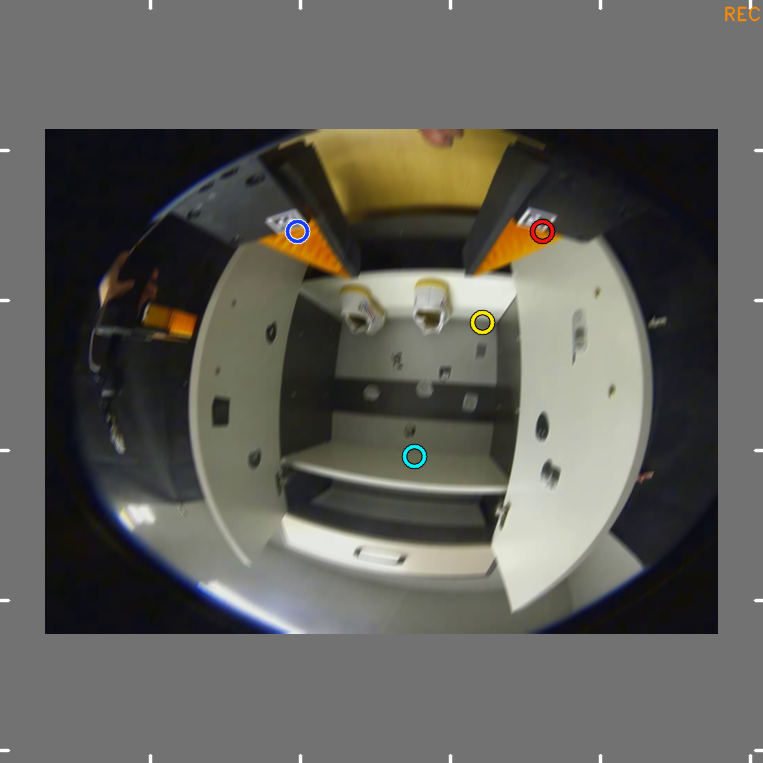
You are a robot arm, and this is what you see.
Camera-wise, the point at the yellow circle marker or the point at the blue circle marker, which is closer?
point at the blue circle marker
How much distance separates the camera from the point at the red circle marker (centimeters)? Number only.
6.1
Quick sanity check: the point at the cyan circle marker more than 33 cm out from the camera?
Yes.
